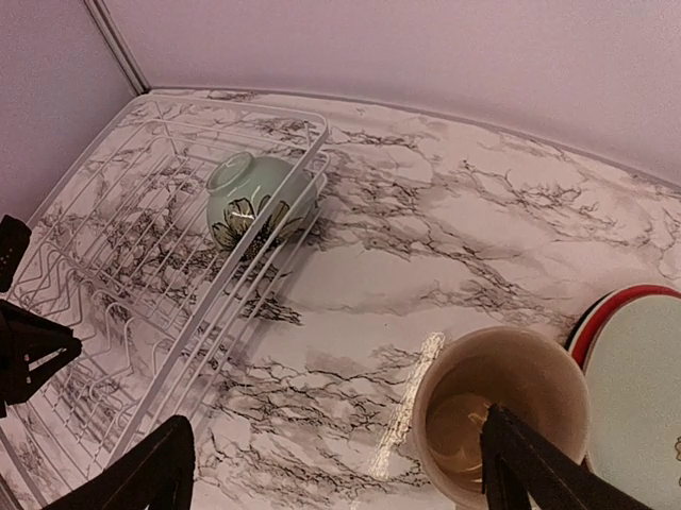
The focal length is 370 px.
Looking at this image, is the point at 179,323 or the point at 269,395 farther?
the point at 179,323

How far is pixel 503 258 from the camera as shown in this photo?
33.4 cm

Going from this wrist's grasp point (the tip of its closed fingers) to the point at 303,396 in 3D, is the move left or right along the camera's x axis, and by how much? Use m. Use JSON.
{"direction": "left", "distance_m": 0.025}

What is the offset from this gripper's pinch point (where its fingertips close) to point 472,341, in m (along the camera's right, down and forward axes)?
(0.069, -0.007, 0.076)

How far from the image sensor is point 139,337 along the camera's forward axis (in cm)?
36.0

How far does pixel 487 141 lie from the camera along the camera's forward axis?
41.7 centimetres

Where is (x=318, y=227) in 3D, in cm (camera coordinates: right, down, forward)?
(-1.4, -2.6, 39.3)

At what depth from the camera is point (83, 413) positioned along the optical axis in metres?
0.320

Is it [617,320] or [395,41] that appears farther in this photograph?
[395,41]

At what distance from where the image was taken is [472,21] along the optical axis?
34.2 cm

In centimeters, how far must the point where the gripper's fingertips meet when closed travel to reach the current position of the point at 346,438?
21.0

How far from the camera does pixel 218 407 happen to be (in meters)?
0.307

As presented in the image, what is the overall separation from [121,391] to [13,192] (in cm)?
49.5

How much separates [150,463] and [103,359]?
365 mm

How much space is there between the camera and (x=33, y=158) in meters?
0.531

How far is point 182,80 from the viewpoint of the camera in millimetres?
647

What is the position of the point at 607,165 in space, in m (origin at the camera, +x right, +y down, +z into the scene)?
(0.352, -0.111, 0.368)

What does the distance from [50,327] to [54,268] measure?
0.837 ft

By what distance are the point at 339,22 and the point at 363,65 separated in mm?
71

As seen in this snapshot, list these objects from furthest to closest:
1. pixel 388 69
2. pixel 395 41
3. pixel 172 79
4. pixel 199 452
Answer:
pixel 172 79 > pixel 388 69 > pixel 395 41 > pixel 199 452

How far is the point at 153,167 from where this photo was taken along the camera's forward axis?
51.4 cm

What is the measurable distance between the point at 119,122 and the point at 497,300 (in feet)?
2.389

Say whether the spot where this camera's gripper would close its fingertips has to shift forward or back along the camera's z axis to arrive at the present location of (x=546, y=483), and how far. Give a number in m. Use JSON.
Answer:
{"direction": "back", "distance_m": 0.037}

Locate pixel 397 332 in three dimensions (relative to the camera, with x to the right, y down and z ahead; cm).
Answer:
(5.9, 7.1, 31.8)

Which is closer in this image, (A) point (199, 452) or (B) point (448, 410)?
(B) point (448, 410)

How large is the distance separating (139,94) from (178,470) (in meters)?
0.859

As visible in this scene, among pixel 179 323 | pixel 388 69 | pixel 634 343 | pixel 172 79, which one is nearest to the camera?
pixel 634 343
